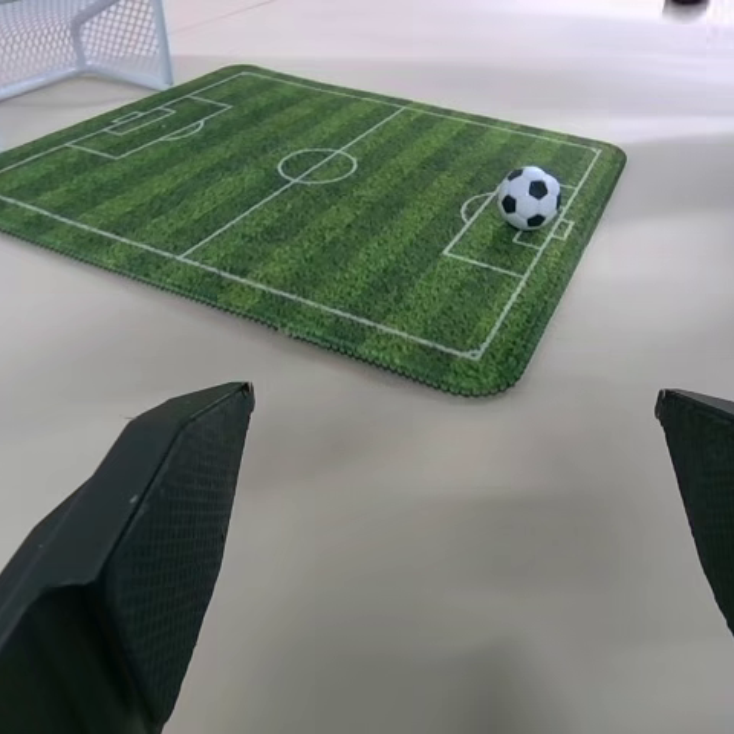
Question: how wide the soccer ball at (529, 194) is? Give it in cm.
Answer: 2.2 cm

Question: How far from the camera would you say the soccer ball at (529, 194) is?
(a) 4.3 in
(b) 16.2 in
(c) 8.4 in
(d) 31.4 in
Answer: c

